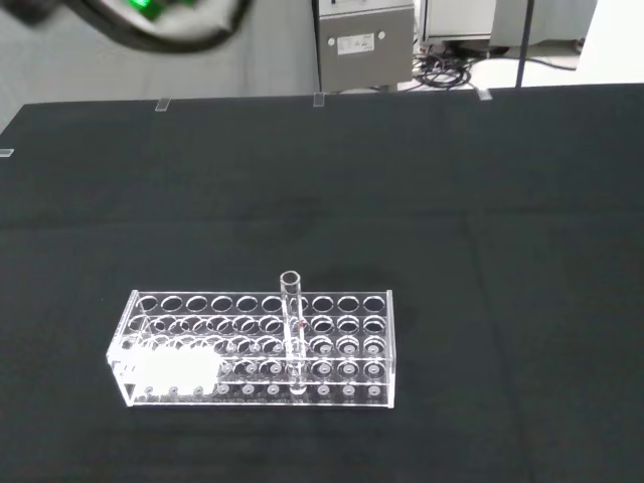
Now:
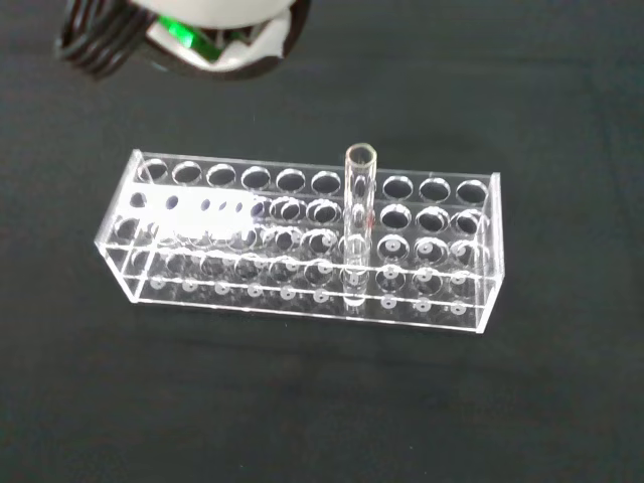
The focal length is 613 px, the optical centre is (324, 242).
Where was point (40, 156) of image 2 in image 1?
[55, 303]
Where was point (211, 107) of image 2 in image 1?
[187, 258]
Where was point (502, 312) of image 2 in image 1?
[407, 391]
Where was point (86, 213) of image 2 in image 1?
[91, 343]
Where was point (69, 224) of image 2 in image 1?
[79, 352]
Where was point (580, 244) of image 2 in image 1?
[461, 339]
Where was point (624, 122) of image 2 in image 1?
[491, 252]
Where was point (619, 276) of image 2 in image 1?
[490, 360]
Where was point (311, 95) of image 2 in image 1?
[263, 245]
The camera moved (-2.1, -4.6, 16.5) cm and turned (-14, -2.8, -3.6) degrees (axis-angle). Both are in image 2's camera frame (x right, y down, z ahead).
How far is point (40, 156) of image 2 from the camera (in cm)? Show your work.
Match in image 1: (55, 303)
Lens distortion: small
Corrected for the turn = (55, 303) rotated by (14, 2.8, 3.6) degrees = (89, 137)
Disparity in x = 89 − 40 = 49 px
Pixels from centre = 89 − 324 = -235 px
Depth = (focal length × move right − pixels from centre × move ahead) ÷ disparity = (613 × (-2.1) − (-235) × 16.5) ÷ 49 = (-1287.3 − (-3877.5)) ÷ 49 = 2590.2 ÷ 49 = 52.9 cm
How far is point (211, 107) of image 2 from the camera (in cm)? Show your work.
Match in image 1: (187, 258)
Lens distortion: small
Corrected for the turn = (187, 258) rotated by (14, 2.8, 3.6) degrees = (219, 99)
Disparity in x = 219 − 211 = 8 px, too small to triangulate
Depth by eye ≈ 55.7 cm
